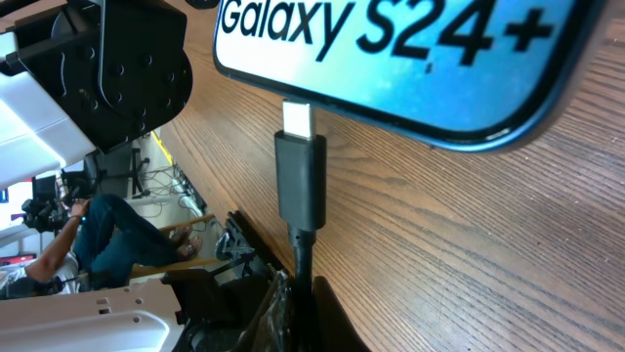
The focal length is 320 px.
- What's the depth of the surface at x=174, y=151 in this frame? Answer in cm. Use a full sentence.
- From where the picture was taken, the surface at x=174, y=151 is about 72.8 centimeters away.
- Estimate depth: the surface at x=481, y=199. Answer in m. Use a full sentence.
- Looking through the camera, the surface at x=481, y=199 is about 0.256 meters away.
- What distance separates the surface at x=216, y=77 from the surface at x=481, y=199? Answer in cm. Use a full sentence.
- The vector from the surface at x=216, y=77 to the surface at x=481, y=199 has a length of 48.2 centimeters.
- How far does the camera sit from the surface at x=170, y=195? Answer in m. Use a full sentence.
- Seen from the camera, the surface at x=170, y=195 lies at a depth of 2.898 meters.
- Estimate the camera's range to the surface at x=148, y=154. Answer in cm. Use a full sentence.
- Looking through the camera, the surface at x=148, y=154 is about 332.2 centimeters away.
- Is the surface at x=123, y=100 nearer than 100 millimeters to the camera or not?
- no
